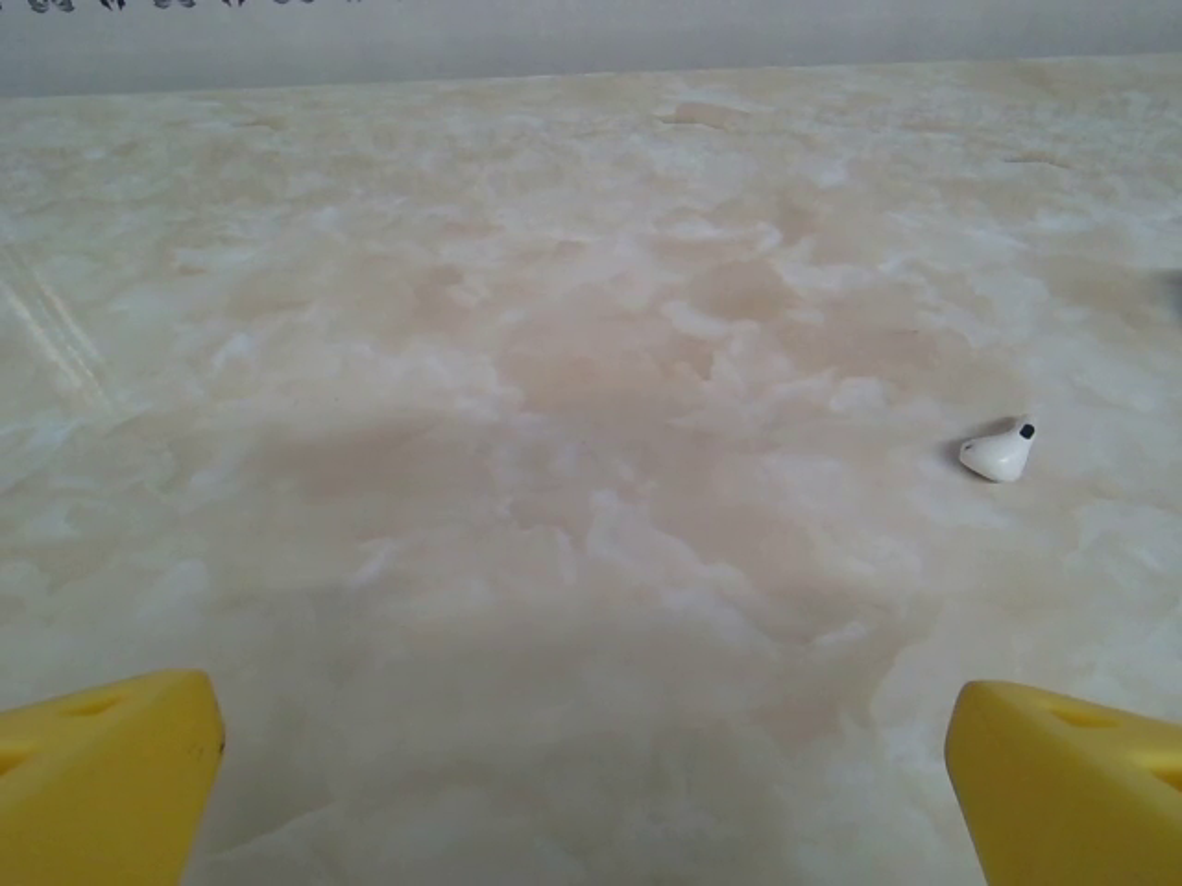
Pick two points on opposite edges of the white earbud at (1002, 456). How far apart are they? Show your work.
Physical size ≈ 1.4 cm
Edges: (993, 434), (1012, 480)
Size in pixels = √((1012 − 993)² + (480 − 434)²) = 50 px
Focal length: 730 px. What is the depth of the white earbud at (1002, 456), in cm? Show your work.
Depth = focal length × physical size ÷ size in pixels = 730 × 1.4 ÷ 50 = 20.4 cm
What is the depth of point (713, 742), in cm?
15.7
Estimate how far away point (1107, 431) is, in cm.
21.7
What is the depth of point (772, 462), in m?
0.209
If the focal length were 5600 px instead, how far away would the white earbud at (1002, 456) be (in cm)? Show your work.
Depth = focal length × physical size ÷ size in pixels = 5600 × 1.4 ÷ 50 = 156.8 cm
